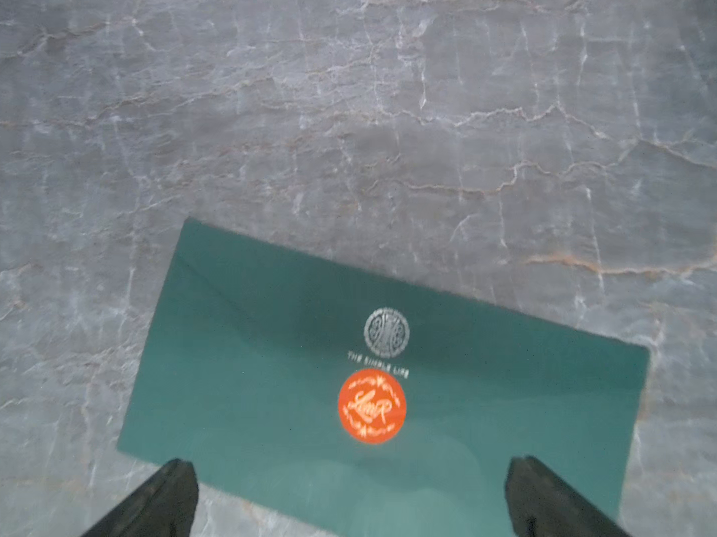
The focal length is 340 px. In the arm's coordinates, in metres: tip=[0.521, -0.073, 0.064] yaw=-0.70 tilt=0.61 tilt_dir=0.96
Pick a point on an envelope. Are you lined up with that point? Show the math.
Envelope: at (351, 395)
Spot straight below the gripper: (357, 419)
Error right in the picture ≈ -0.003 m
Error up in the picture ≈ 0.009 m
Picture right, in the arm's axes = (cos(yaw), sin(yaw)) = (cos(-0.70), sin(-0.70)) = (0.765, -0.644)
Picture up, in the arm's axes = (-sin(yaw), cos(yaw)) = (0.644, 0.765)
Move = error right × picture right + error up × picture up = -0.003 × (0.765, -0.644) + 0.009 × (0.644, 0.765) = (0.004, 0.009) m
Goal = tip + move = (0.521, -0.073) + (0.004, 0.009) = (0.525, -0.064) m
Distance to move = √(0.004² + 0.009²) = 0.010 m
Lined up (within 0.02 m)? 0.010 < 0.02, so yes
